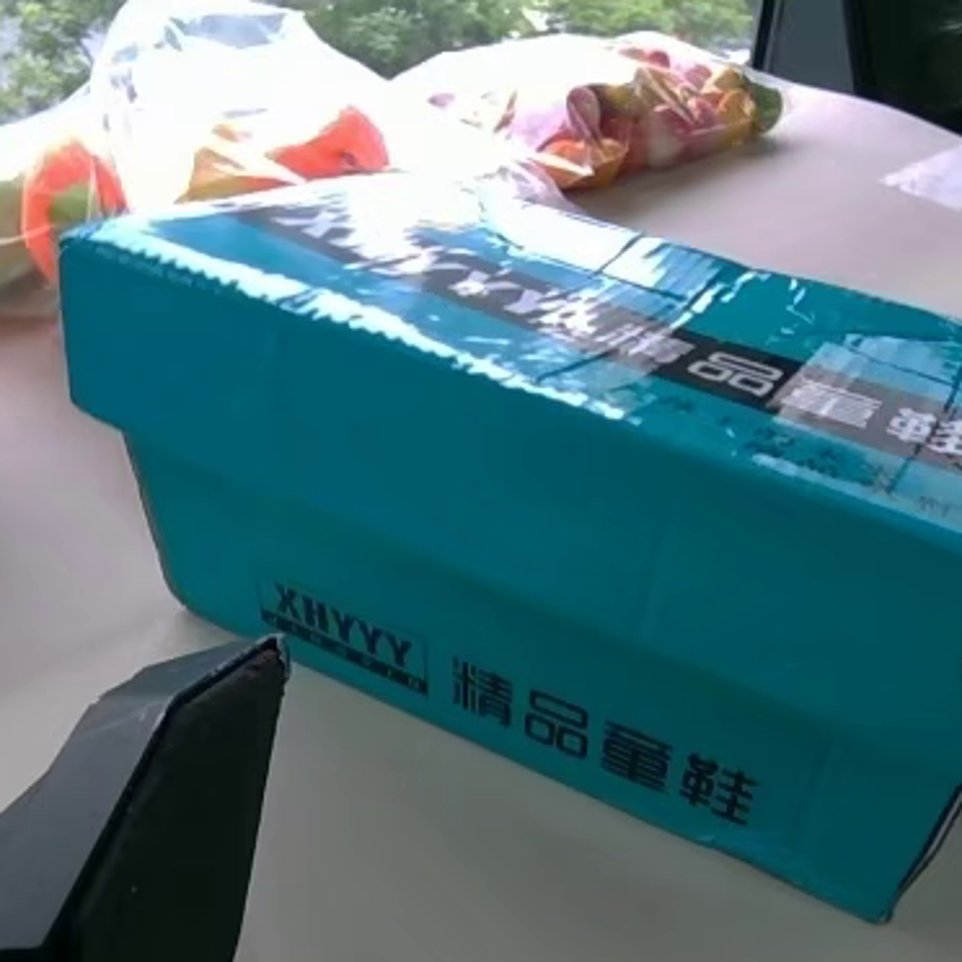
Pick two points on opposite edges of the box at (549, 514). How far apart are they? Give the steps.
Real size ~ 12.5 cm
Endpoints: (488, 745), (626, 231)
Size in the image = sqrt((626 - 488)**2 + (745 - 231)**2) = 532 px
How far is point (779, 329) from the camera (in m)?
0.208
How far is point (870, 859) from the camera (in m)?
0.191
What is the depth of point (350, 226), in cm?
22.7
